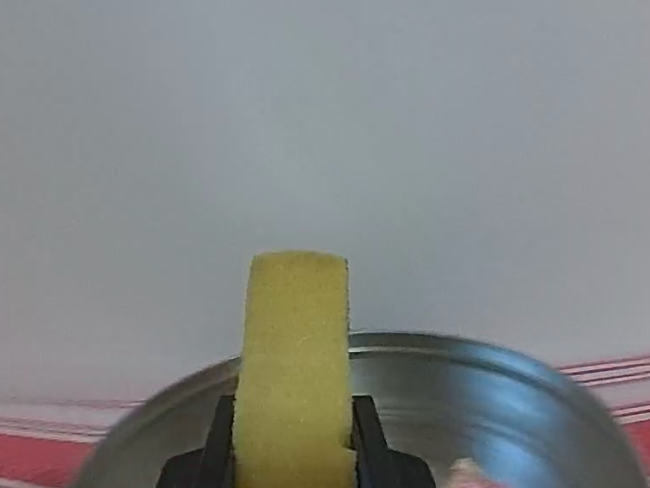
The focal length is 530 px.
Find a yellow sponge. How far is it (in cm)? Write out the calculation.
Position in the image: (291, 422)
Opposite edges: (235, 409), (350, 408)
Span in the image = √((350 - 235)² + (409 - 408)²) = 115 px
Actual span ≈ 2.3 cm
Depth = focal length × actual span / span in the image = 530 × 2.3 / 115 = 10.6 cm
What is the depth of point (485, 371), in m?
0.283
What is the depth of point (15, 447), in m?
0.356
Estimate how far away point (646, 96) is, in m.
0.279
